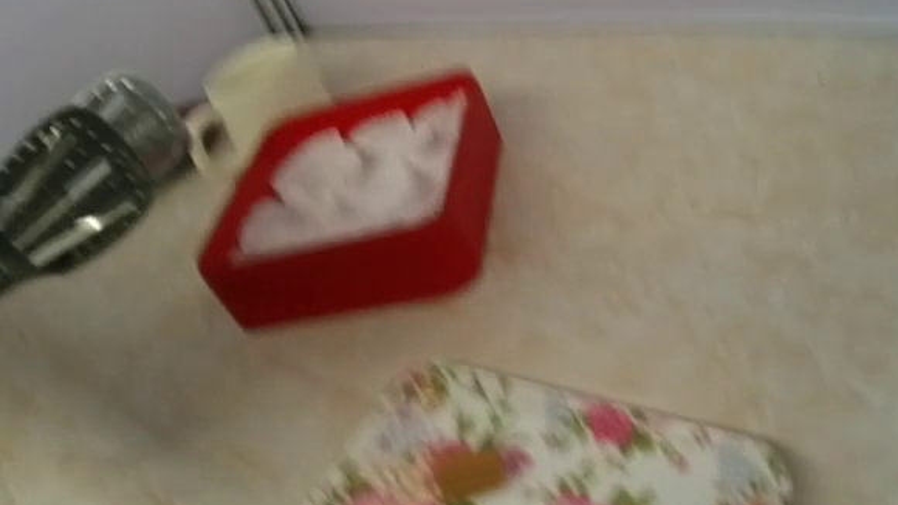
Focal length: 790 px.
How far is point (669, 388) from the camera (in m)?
0.376
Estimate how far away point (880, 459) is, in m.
0.307
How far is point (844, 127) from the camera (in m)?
0.475
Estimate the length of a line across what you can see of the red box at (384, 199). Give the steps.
Physical size ≈ 20.7 cm
Endpoints: (204, 246), (495, 171)
Apparent size = sqrt((495 - 204)^2 + (246 - 171)^2) = 301 px
